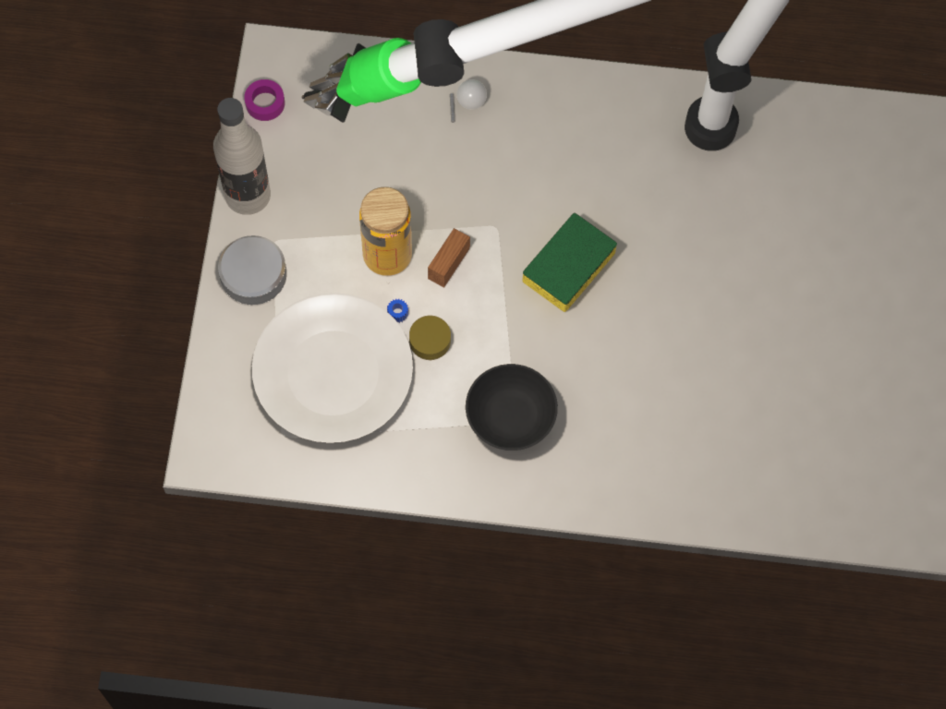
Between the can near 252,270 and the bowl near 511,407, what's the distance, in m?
0.37
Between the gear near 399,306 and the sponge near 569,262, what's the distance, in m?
0.22
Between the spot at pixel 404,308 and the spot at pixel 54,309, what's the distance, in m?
1.20
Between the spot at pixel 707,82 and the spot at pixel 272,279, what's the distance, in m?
0.60
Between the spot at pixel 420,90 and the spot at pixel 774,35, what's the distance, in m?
1.29
